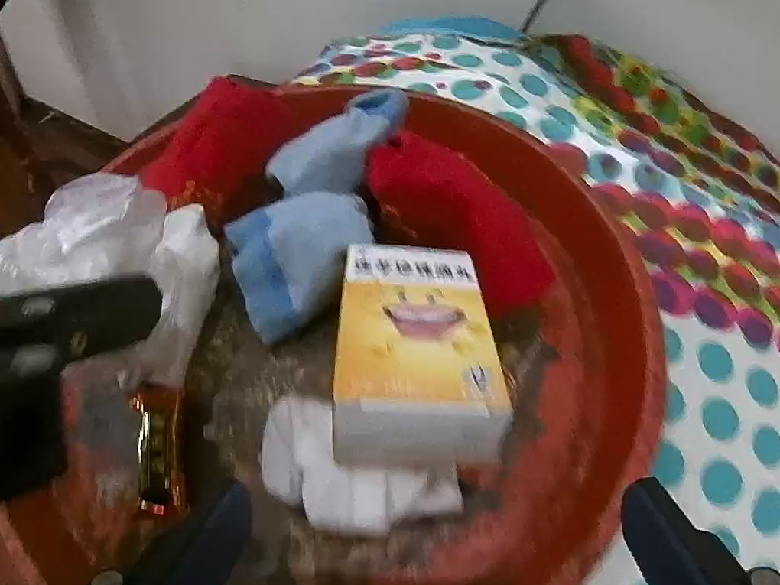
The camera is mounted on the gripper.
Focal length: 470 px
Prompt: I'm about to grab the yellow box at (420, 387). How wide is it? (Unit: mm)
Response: 49 mm

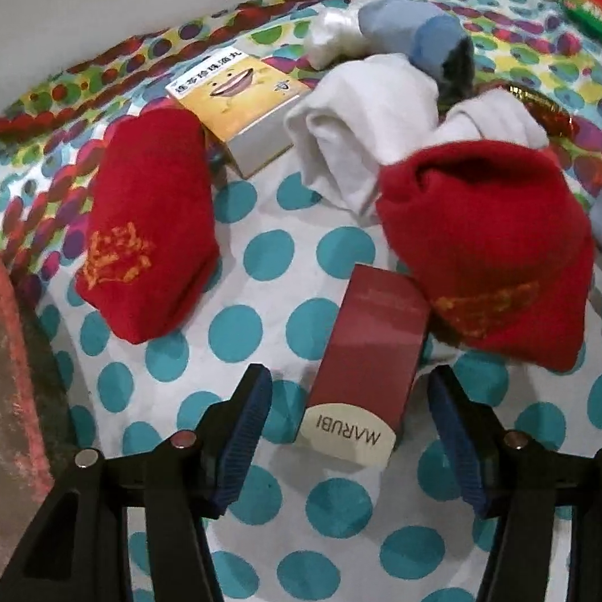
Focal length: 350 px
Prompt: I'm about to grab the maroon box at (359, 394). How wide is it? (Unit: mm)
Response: 27 mm

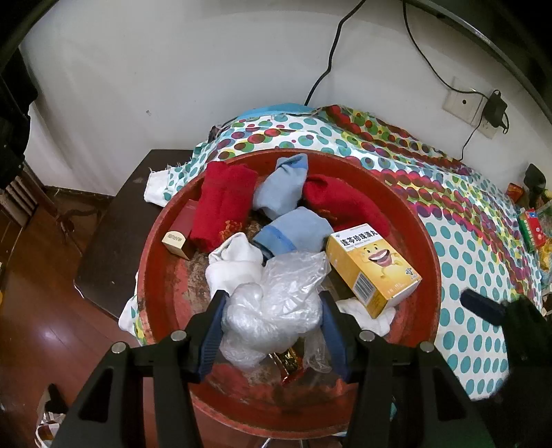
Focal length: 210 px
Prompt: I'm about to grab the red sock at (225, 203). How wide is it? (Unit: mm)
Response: 53 mm

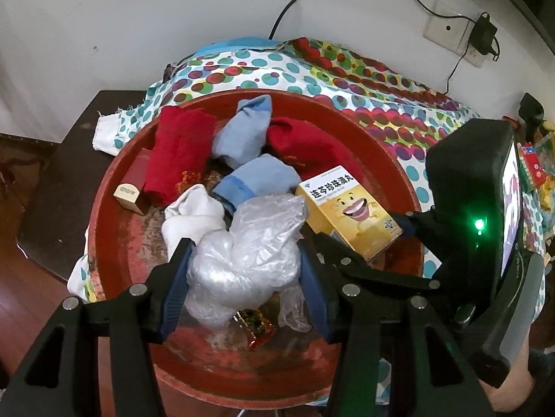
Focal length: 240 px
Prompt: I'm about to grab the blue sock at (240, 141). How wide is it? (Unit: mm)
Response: 43 mm

